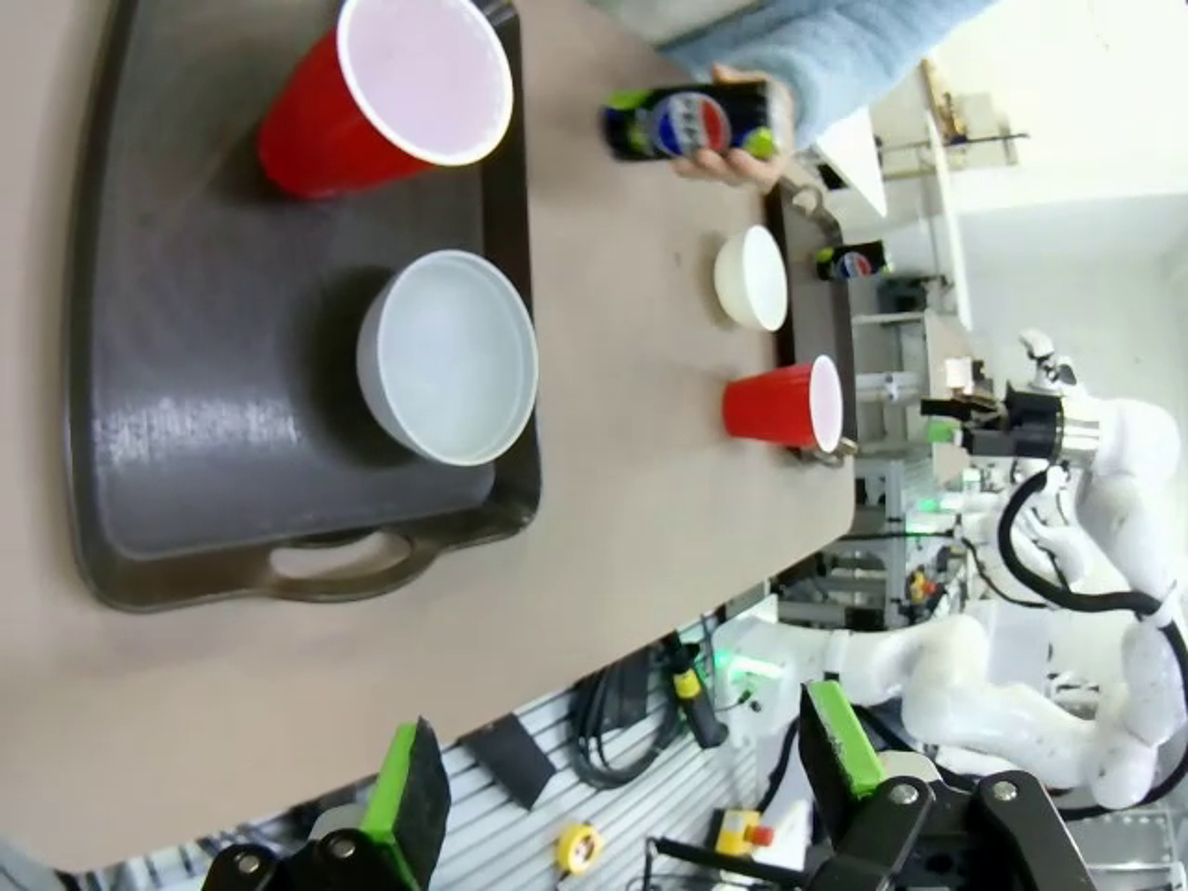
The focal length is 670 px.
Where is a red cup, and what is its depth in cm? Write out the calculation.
Pixel: (789, 407)
Opposite edges: (782, 368), (782, 444)
Apparent size = 444 - 368 = 76 px
True size ≈ 7.7 cm
Distance = focal length * true size / apparent size = 670 * 7.7 / 76 = 67.9 cm
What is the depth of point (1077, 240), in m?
2.779
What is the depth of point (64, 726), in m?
0.218
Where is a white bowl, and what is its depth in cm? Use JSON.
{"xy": [448, 361], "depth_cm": 38.7}
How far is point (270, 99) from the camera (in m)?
0.305
